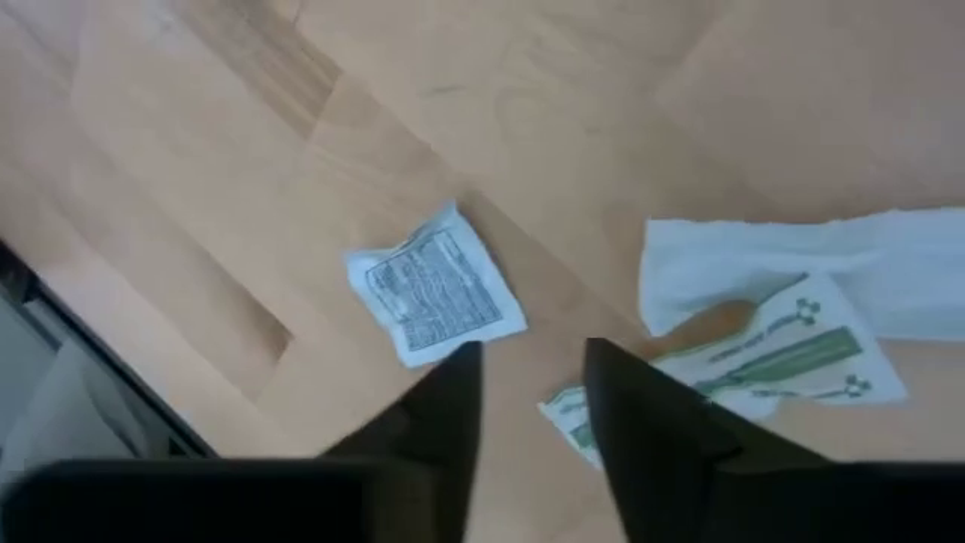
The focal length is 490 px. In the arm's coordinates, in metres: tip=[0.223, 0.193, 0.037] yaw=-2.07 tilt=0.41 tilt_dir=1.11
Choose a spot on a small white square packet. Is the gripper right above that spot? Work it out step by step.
Small white square packet: at (438, 303)
Going straight down, the gripper lands at: (571, 298)
Offset right in the picture ~ -0.042 m
Offset up in the picture ~ -0.009 m
Picture right, in the arm's axes = (cos(yaw), sin(yaw)) = (cos(-2.07), sin(-2.07)) = (-0.479, -0.878)
Picture up, in the arm's axes = (-sin(yaw), cos(yaw)) = (0.878, -0.479)
Move = offset right * picture right + offset up * picture up = -0.042 * (-0.479, -0.878) + (-0.009) * (0.878, -0.479) = (0.012, 0.041) m
Goal = tip + move = (0.223, 0.193) + (0.012, 0.041) = (0.235, 0.234) m
Length of the move = sqrt(0.012**2 + 0.041**2) = 0.043 m
Lined up (within 0.02 m)? 0.043 >= 0.02, so no
